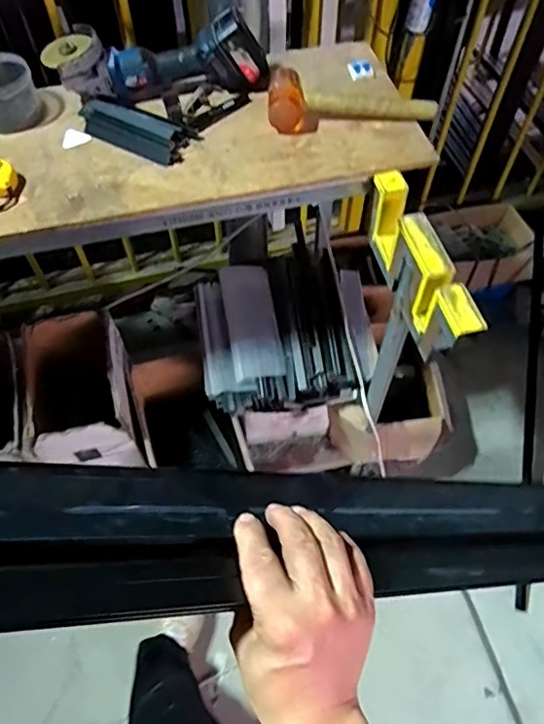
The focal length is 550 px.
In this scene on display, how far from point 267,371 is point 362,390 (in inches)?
8.66

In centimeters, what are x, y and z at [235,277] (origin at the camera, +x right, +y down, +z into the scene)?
(-8.6, -19.5, 129.9)

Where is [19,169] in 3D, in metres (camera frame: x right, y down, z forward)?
(-0.433, -0.329, 0.964)

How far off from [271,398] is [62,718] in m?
0.94

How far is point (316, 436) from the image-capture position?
1.46 m

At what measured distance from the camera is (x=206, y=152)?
0.96m

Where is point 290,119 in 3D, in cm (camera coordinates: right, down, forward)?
(3.1, -40.3, 94.7)

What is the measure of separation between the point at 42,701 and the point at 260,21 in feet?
5.29

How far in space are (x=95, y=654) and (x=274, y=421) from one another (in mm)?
745

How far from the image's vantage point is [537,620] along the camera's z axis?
4.494 feet

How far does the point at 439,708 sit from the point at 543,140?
2.02m

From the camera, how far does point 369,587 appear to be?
0.37 meters

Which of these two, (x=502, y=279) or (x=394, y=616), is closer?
(x=394, y=616)

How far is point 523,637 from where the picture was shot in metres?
1.38

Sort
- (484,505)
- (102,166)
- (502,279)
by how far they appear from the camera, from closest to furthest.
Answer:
(484,505)
(102,166)
(502,279)

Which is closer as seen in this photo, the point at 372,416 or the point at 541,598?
the point at 372,416

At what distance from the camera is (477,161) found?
1.85 m

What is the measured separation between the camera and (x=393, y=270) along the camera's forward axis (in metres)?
0.93

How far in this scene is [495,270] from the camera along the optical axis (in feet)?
5.82

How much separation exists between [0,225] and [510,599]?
1.45 meters

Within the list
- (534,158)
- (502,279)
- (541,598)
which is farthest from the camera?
(534,158)

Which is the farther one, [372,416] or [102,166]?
[372,416]

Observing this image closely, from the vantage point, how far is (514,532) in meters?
0.52
